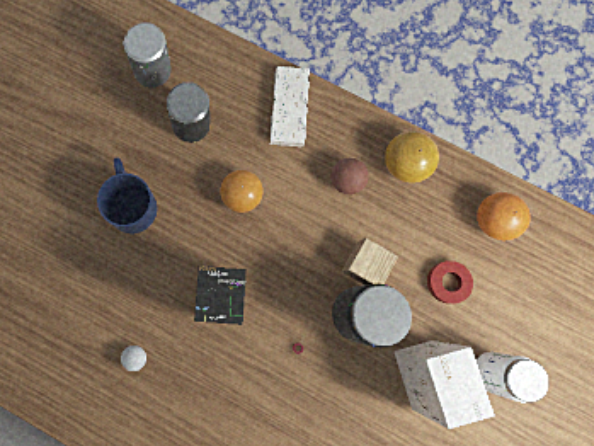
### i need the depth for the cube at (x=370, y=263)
0.992 m from the camera.

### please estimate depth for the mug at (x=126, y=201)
Its depth is about 1.009 m.

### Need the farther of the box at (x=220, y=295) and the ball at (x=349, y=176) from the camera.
The ball, it's more distant.

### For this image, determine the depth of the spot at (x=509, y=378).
About 0.931 m from the camera.

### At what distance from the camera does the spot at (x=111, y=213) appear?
Its depth is about 1.004 m.

